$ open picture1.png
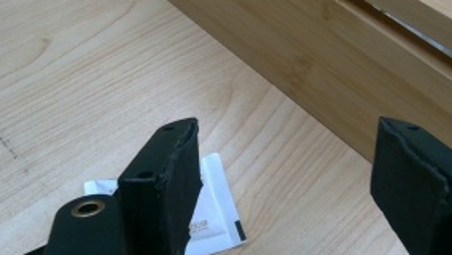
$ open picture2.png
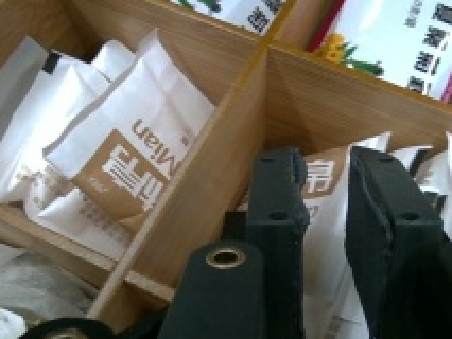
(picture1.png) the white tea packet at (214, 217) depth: 0.17 m
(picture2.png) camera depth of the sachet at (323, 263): 0.10 m
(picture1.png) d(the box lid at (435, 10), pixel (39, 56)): 0.21 m
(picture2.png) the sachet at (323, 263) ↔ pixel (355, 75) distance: 0.05 m
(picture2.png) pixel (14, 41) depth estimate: 0.14 m
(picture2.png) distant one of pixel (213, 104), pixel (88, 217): pixel (213, 104)
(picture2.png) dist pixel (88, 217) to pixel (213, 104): 0.05 m
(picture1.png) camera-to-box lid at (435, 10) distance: 0.13 m
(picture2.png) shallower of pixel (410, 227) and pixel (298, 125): pixel (410, 227)
